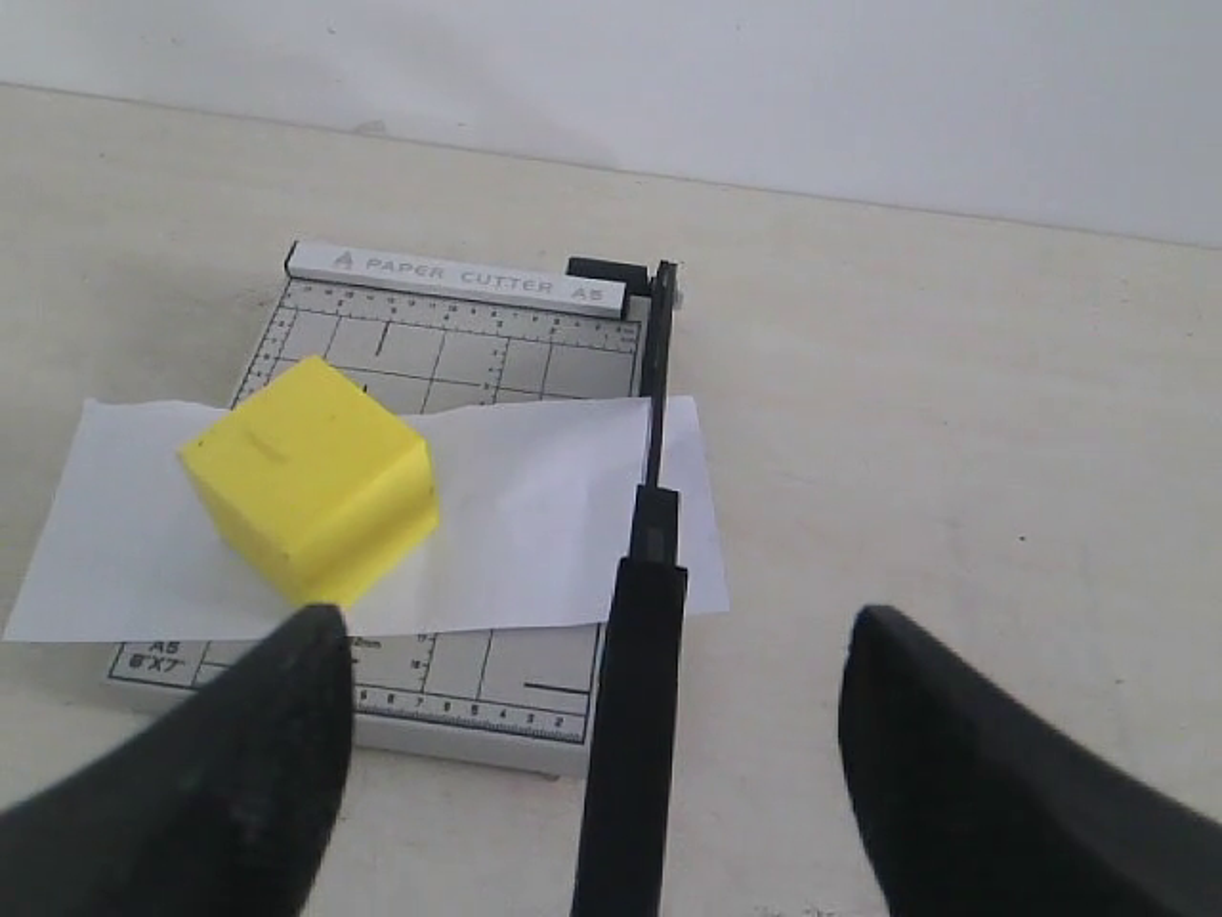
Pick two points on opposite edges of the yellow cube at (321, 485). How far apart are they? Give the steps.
Real size ≈ 8.3 cm
Endpoints: (245, 401), (393, 566)
Size in pixels = sqrt((393 - 245)^2 + (566 - 401)^2) = 222 px
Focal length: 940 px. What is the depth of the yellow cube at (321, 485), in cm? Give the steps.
Depth = focal length * real size / size in pixels = 940 * 8.3 / 222 = 35.1 cm
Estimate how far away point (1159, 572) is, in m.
0.43
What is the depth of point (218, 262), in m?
0.52
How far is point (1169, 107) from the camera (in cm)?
49.1
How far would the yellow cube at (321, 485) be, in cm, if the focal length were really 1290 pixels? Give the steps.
Depth = focal length * real size / size in pixels = 1290 * 8.3 / 222 = 48.2 cm
